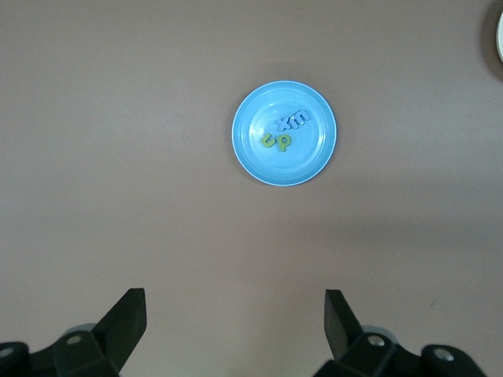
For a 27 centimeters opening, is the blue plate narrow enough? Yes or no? Yes.
